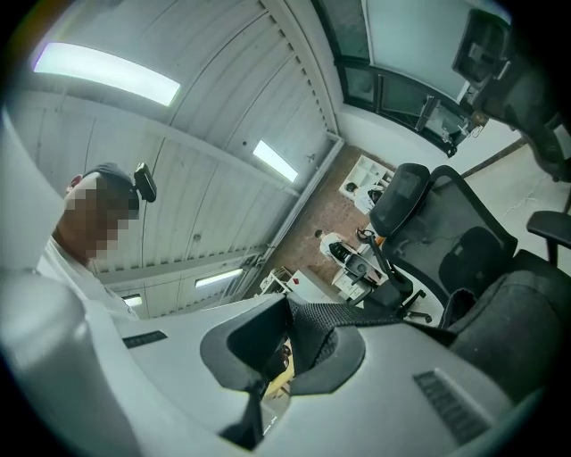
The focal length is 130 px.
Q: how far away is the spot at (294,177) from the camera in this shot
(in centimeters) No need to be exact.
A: About 249 centimeters from the camera.
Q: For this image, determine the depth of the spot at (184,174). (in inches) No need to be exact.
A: Depth: 53 inches.
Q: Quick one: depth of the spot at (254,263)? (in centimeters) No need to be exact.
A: Around 389 centimeters.
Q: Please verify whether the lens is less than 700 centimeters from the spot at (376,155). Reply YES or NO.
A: YES
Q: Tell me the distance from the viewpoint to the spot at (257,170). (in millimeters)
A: 1938 millimeters, roughly.
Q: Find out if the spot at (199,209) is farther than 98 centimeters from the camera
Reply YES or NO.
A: YES
